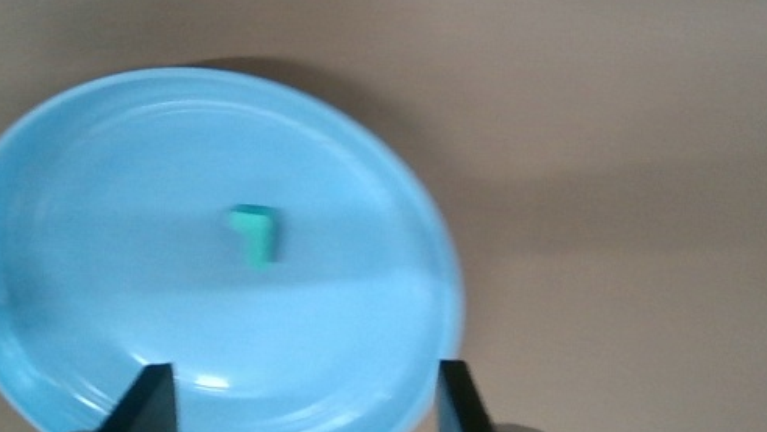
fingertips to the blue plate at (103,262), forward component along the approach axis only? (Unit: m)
0.088 metres.
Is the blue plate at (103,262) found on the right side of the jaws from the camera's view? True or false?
False.
